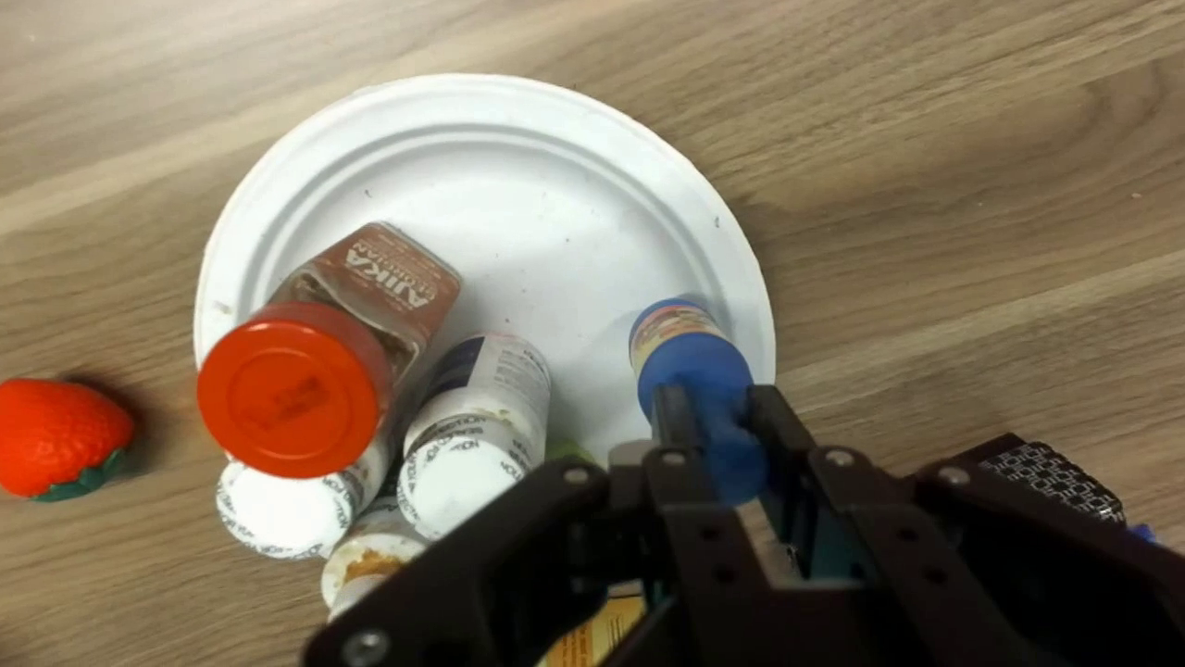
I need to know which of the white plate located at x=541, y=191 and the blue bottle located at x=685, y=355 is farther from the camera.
white plate
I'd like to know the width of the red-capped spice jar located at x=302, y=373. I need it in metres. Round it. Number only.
0.04
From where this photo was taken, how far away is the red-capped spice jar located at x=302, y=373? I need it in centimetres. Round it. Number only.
16
